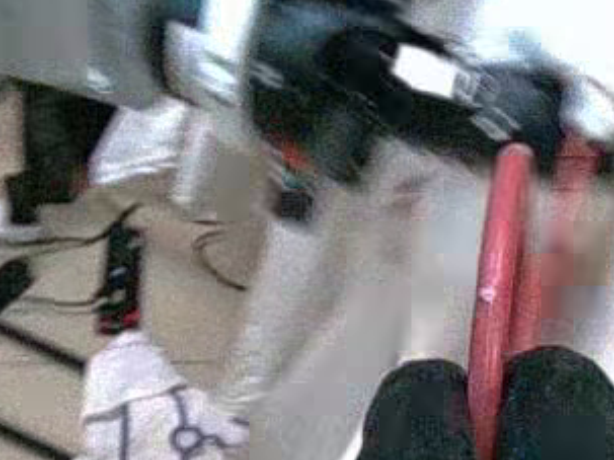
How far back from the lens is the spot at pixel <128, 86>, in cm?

26.6

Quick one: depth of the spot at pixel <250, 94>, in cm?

24.6

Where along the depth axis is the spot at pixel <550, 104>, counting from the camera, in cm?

23.0

